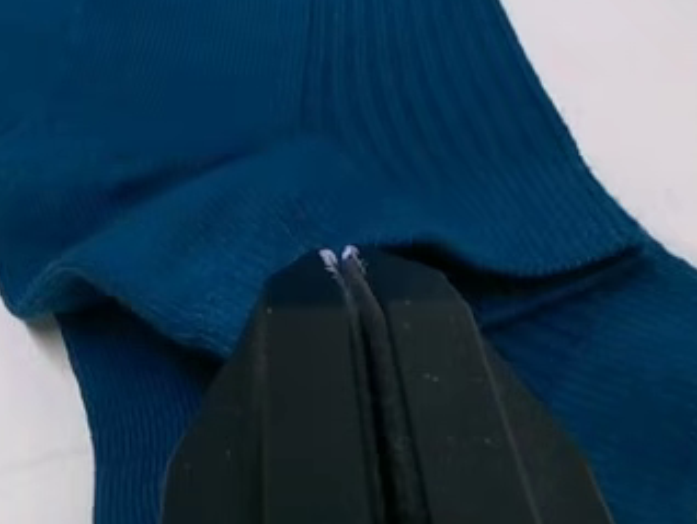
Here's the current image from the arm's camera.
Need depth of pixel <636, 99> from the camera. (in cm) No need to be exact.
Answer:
Close to 15cm.
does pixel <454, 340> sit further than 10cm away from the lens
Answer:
no
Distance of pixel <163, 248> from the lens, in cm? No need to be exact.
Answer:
I'd estimate 12cm.
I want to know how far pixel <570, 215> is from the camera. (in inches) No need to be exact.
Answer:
Pixel <570, 215> sits about 5in away.
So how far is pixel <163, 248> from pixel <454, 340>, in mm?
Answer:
My estimate is 59mm.
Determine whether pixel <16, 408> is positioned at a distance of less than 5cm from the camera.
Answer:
no
